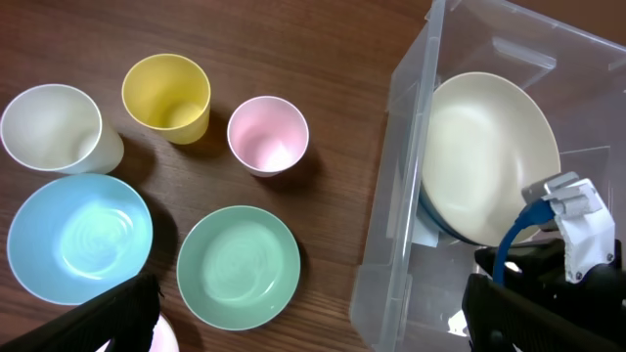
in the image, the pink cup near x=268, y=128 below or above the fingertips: above
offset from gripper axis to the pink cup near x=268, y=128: left 53mm, down 40mm
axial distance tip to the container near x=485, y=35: 328mm
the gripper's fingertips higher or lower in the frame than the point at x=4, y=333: higher
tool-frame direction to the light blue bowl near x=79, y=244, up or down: down
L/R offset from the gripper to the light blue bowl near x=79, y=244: left 242mm
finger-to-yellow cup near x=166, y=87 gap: 315mm
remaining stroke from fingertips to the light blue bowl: 189mm
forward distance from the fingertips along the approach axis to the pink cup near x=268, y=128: 284mm
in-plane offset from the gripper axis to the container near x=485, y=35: right 198mm, up 59mm
